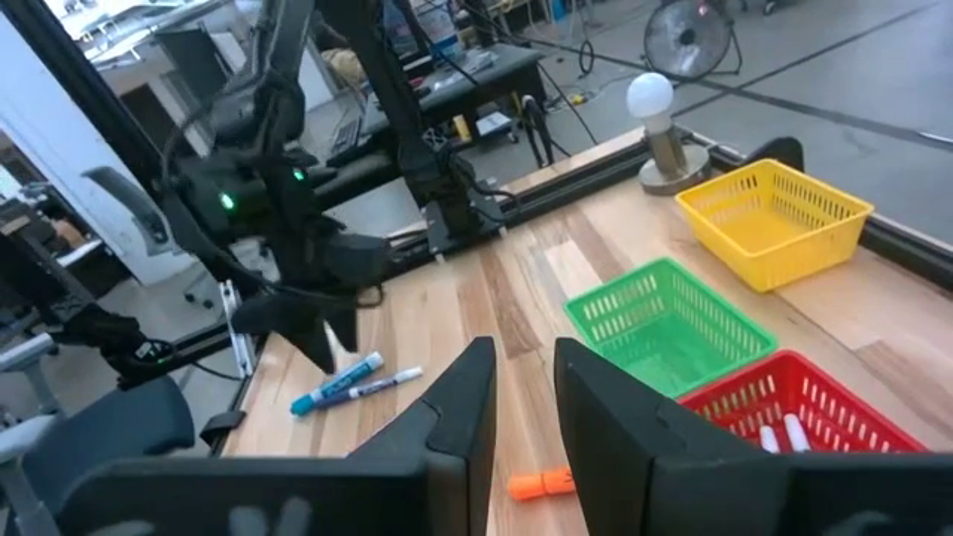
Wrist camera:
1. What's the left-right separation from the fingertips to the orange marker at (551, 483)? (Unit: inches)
right 1.7 inches
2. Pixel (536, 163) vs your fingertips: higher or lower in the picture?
higher
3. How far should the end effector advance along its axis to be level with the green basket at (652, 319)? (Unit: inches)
approximately 13.1 inches
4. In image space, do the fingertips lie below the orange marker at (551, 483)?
no
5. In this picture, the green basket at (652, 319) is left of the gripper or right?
right
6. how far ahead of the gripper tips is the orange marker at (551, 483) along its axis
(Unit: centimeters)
approximately 18.9 centimeters
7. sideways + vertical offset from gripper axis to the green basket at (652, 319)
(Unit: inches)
right 6.3 inches, then down 6.1 inches
